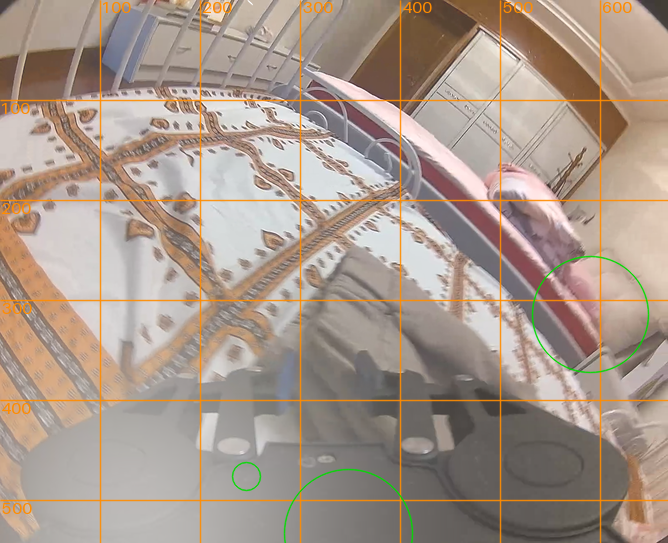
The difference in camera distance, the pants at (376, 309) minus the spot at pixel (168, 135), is -8 centimetres.
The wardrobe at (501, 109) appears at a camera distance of 288 centimetres.
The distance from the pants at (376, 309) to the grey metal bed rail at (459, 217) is 105 centimetres.
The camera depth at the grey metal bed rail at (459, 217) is 110 centimetres.
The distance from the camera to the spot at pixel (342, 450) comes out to 6 centimetres.
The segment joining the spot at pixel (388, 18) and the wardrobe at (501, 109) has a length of 200 centimetres.
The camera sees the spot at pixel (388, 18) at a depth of 305 centimetres.
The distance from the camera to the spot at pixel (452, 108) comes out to 313 centimetres.
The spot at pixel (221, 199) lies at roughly 28 centimetres from the camera.
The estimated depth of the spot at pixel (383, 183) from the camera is 61 centimetres.
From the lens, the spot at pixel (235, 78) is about 172 centimetres away.
